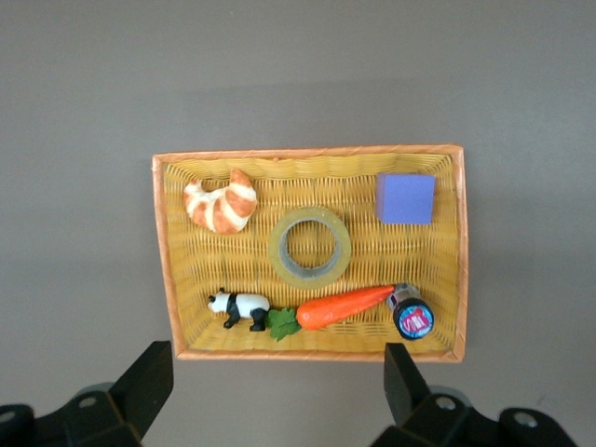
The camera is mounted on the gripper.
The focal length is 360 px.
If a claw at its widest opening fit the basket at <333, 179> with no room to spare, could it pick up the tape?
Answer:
yes
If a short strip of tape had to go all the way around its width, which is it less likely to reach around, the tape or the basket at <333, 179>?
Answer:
the basket
